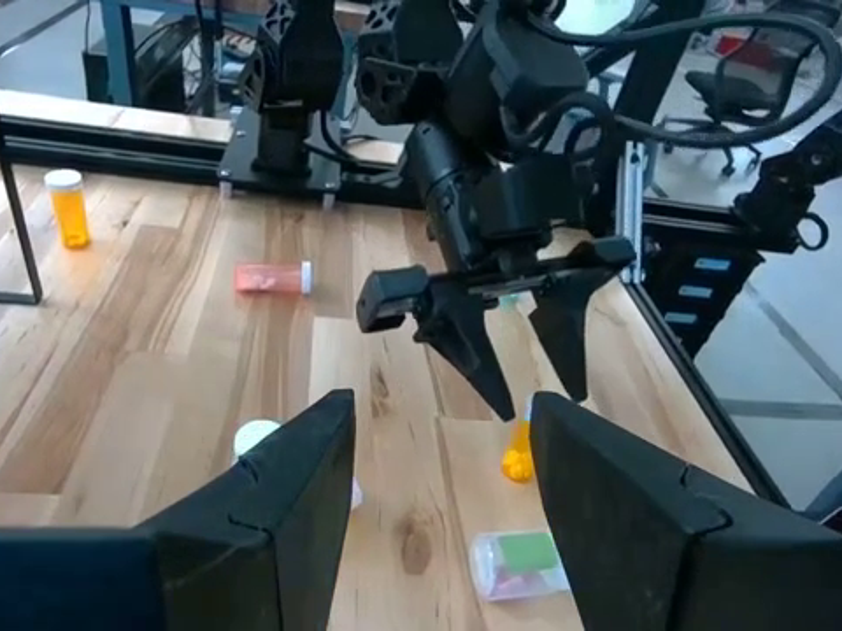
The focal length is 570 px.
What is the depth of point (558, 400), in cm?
9.9
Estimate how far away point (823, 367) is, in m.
2.13
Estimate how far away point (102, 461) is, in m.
0.33
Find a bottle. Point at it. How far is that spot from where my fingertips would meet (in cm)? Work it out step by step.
Where the fingertips would meet: at (454, 419), depth ≈ 11.0 cm
Bottle: at (60, 181), depth ≈ 45.4 cm
Ahead = object depth - fingertip depth = 45.4 - 11.0 = 34.4 cm
Right of the fingertips ≈ -28.5 cm
Down from the fingertips ≈ -13.1 cm
Total distance = sqrt(ahead^2 + right^2 + down^2) = sqrt(34.4^2 + (-28.5)^2 + (-13.1)^2) = 46.6 cm
